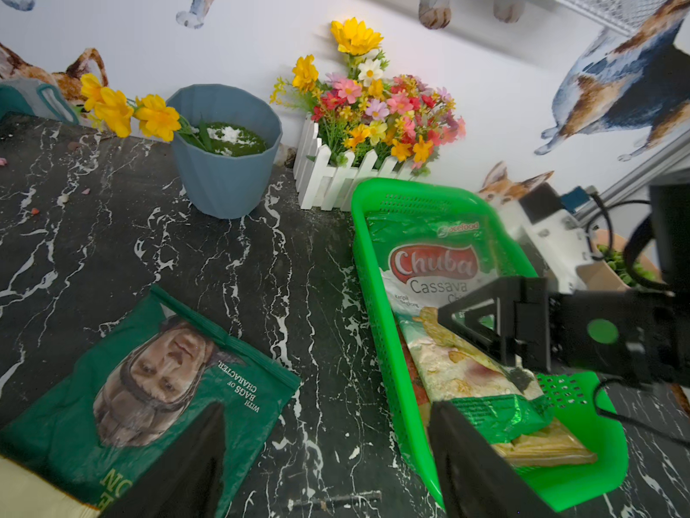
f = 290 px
What sign is the green basket @ x=566, y=486's horizontal offset from centre if rightward counts as positive, negative or positive?
Answer: Positive.
Pushing the dark green bag @ x=167, y=365 rightward: does that bring it nearer the image centre?
Answer: Yes.
